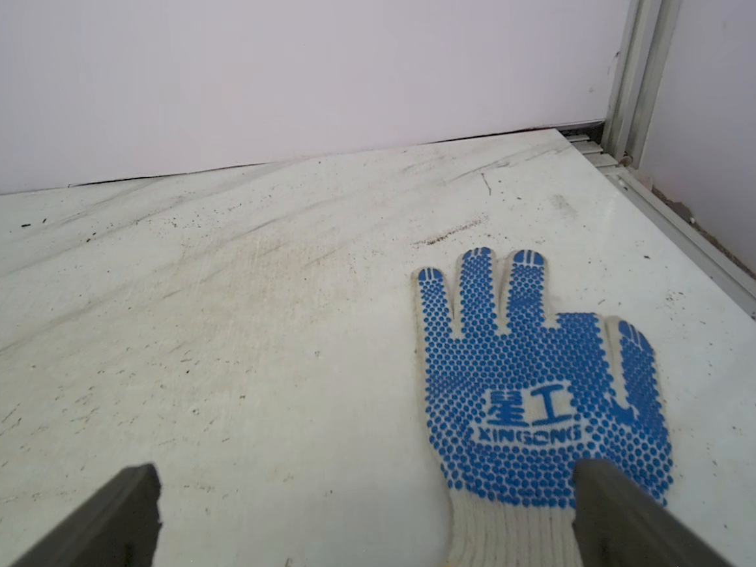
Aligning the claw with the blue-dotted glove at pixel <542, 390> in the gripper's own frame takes 90 millimetres right and 73 millimetres down.
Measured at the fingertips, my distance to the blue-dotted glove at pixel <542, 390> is 155 millimetres.
